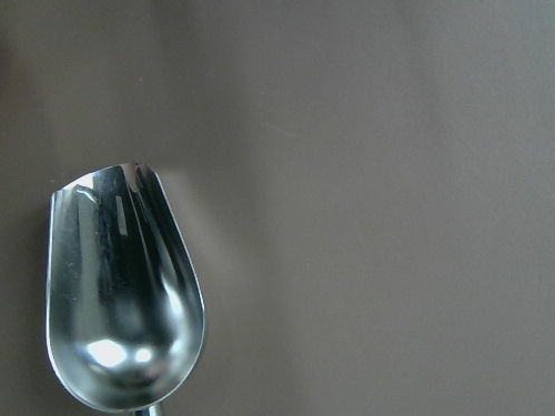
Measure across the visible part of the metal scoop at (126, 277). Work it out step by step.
Physical size ≈ 14.9 cm
Opposite edges: (126, 164), (126, 411)
Size in the image = 411 − 164 = 247 px
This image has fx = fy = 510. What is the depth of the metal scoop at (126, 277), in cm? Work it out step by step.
Depth = focal length × physical size ÷ size in the image = 510 × 14.9 ÷ 247 = 30.8 cm
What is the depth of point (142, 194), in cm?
32.1
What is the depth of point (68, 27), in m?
0.33
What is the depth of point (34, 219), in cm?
34.1
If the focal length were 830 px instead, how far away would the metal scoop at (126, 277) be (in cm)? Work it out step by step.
Depth = focal length × physical size ÷ size in the image = 830 × 14.9 ÷ 247 = 50.1 cm
